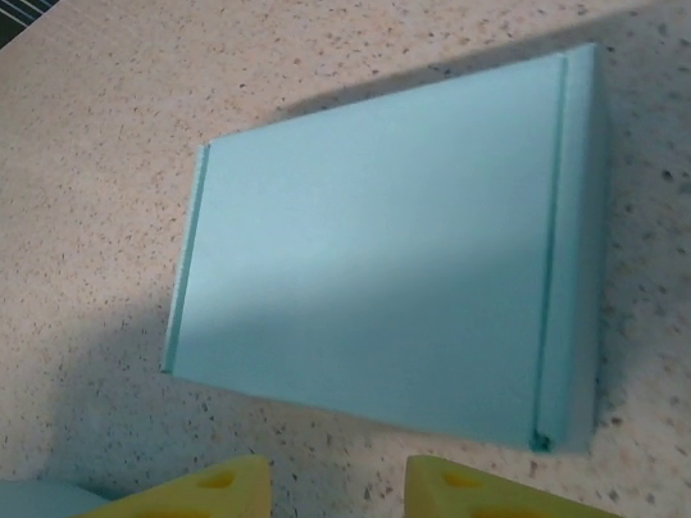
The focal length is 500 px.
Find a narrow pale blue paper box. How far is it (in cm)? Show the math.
Position in the image: (391, 263)
Opposite edges: (377, 420), (395, 93)
Size in the image = √((395 − 377)² + (420 − 93)²) = 327 px
True size ≈ 10.0 cm
Distance = focal length × true size / size in the image = 500 × 10.0 / 327 = 15.3 cm
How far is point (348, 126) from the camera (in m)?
0.167
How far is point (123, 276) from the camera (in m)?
0.313
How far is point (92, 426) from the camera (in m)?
0.301
